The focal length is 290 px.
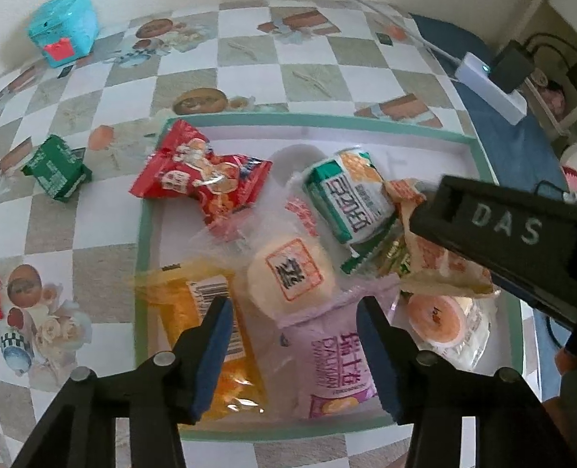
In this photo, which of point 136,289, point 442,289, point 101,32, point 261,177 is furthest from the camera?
point 101,32

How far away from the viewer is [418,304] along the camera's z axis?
17.8 cm

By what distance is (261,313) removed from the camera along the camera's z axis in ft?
0.529

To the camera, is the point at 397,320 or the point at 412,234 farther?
the point at 397,320

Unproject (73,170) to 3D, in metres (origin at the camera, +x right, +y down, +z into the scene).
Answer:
(-0.179, -0.052, 0.191)

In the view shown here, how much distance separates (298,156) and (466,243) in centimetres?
18.7

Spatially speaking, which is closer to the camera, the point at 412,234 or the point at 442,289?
the point at 442,289

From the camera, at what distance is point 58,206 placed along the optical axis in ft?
0.677

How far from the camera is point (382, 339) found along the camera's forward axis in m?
0.089

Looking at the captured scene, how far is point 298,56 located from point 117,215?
247 millimetres

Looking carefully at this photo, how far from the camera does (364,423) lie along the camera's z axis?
6.20 inches

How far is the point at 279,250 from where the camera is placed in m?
0.162

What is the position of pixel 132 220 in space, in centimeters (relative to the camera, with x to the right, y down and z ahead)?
(-12.4, -1.0, 21.1)

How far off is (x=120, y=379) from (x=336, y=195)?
170mm

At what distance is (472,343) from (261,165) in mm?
216

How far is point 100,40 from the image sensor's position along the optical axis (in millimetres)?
278

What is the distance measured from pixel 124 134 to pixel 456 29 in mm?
551

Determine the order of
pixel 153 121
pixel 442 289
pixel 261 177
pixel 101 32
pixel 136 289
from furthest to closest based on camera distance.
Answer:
pixel 101 32 > pixel 153 121 > pixel 261 177 > pixel 136 289 > pixel 442 289

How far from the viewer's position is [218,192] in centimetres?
18.9

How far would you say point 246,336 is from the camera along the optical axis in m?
0.165

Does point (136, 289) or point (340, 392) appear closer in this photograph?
point (340, 392)

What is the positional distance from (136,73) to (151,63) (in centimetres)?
2.0

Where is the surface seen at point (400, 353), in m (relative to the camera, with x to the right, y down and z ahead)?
(0.034, 0.037, 0.081)
